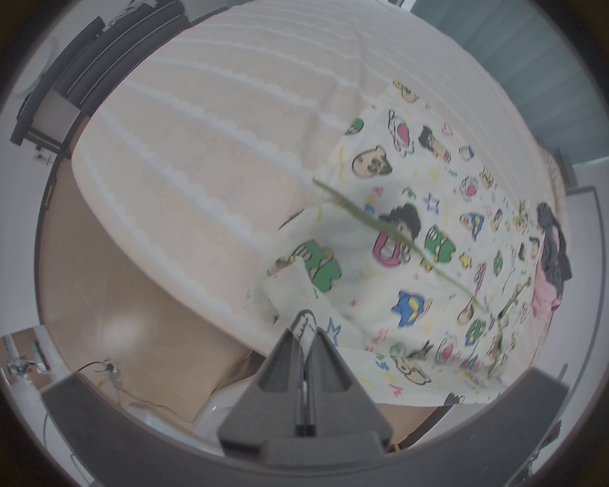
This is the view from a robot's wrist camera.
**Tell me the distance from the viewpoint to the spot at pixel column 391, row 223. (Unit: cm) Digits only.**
15.5

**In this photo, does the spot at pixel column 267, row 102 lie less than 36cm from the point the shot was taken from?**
Yes.

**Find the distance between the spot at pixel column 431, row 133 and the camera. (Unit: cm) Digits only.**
16.8

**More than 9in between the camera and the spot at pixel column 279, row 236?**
No.

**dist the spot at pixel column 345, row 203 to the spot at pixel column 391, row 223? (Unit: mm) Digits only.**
52

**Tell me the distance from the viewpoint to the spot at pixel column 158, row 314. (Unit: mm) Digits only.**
533

